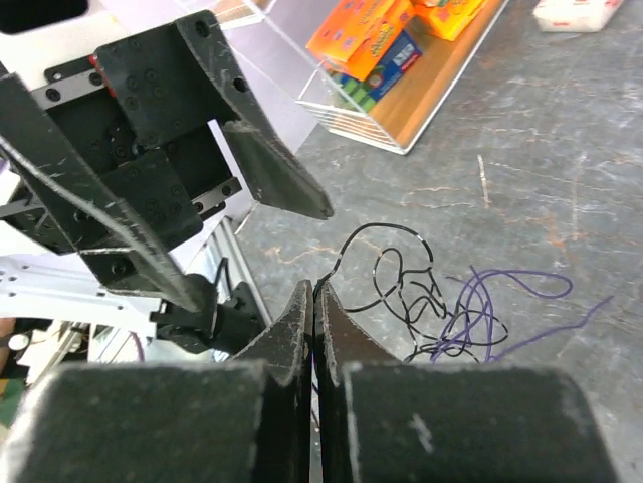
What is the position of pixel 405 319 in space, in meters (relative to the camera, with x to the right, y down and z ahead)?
(0.089, 0.080, 0.406)

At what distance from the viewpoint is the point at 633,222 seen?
297mm

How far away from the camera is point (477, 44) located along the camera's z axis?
491 millimetres

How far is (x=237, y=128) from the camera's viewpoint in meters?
0.192

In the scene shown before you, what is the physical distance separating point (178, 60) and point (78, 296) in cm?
34.7

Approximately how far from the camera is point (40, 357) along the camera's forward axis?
1279 millimetres

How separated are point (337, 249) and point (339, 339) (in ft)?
1.435

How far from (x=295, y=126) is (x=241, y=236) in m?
0.236

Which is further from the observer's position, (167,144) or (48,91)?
(167,144)

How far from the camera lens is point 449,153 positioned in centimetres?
45.6

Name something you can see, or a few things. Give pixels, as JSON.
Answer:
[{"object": "thin dark cable", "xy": [385, 224]}]

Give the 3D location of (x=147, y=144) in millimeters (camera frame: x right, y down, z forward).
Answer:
(-88, -49, 198)

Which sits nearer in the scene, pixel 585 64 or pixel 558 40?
pixel 585 64

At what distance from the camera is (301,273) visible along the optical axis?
0.559m

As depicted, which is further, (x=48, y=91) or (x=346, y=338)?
(x=48, y=91)

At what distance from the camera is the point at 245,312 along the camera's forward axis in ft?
1.952

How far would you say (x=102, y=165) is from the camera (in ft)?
0.643

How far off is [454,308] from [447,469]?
36.7cm
